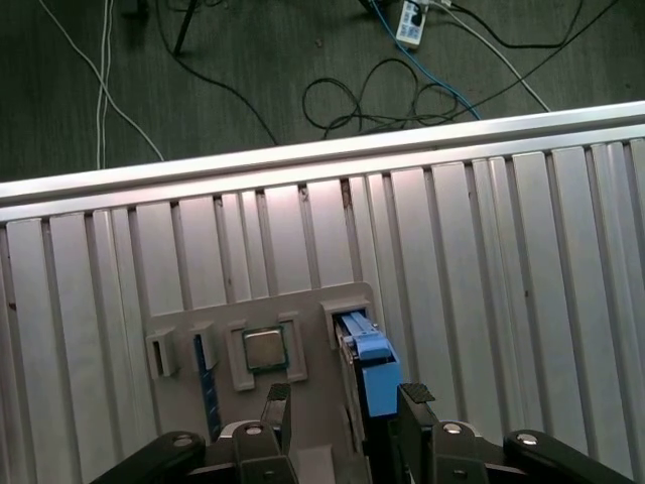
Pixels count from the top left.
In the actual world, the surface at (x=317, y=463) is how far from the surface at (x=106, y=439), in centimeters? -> 19.5
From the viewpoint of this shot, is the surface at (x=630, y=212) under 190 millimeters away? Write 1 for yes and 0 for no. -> 0
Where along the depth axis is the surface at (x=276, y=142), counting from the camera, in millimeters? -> 1212
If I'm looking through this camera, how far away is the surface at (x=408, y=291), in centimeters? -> 37.7
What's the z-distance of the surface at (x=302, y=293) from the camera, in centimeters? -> 36.5
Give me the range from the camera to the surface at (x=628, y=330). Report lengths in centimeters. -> 38.2
